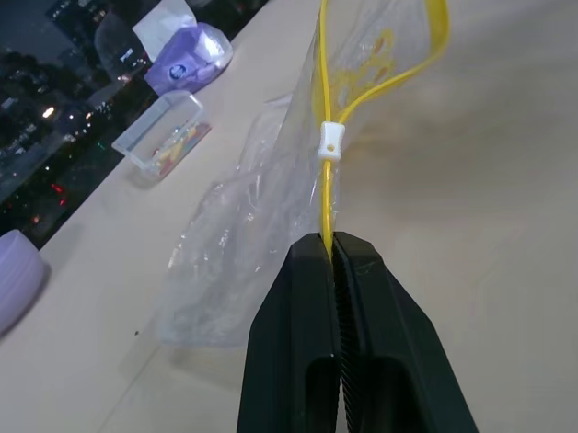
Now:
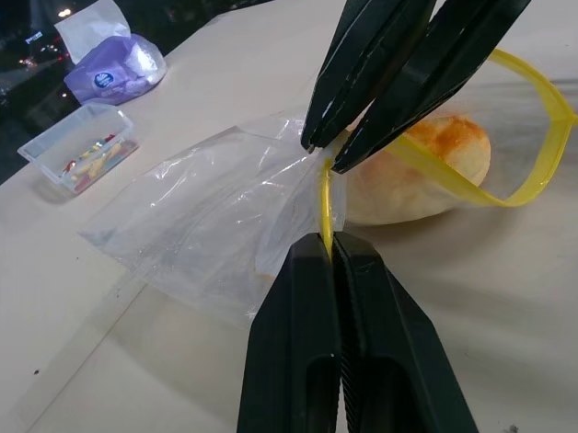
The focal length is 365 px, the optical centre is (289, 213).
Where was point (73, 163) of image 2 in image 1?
[157, 150]
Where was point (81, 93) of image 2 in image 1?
[160, 87]
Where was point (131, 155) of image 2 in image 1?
[205, 137]
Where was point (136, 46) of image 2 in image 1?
[203, 34]
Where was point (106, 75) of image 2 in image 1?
[179, 67]
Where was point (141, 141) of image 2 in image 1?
[213, 122]
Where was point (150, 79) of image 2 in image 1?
[218, 64]
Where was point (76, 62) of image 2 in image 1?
[154, 60]
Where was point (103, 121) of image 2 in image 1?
[179, 109]
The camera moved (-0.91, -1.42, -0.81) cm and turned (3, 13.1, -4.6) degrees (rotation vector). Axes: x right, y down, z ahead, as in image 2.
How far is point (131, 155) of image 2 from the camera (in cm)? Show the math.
Same point in image 1: (205, 137)
Lens distortion: small
With the camera's turn undone = (205, 137) rotated by (-3, -13.1, 4.6) degrees = (118, 141)
Disparity in y = 141 - 155 = -14 px
Pixels from centre = 141 - 213 = -72 px
Depth = (focal length * move down - pixels from centre * move ahead) / disparity = (365 * (-1.42) - (-72) * (-0.81)) / (-14) = (-518.3 - 58.32) / (-14) = -576.62 / (-14) = 41.2 cm
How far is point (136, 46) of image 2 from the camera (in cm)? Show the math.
Same point in image 1: (203, 34)
Lens distortion: small
With the camera's turn undone = (203, 34) rotated by (-3, -13.1, 4.6) degrees = (127, 34)
Disparity in y = 34 - 46 = -12 px
Pixels from centre = 34 - 213 = -179 px
Depth = (focal length * move down - pixels from centre * move ahead) / disparity = (365 * (-1.42) - (-179) * (-0.81)) / (-12) = (-518.3 - 144.99) / (-12) = -663.29 / (-12) = 55.3 cm
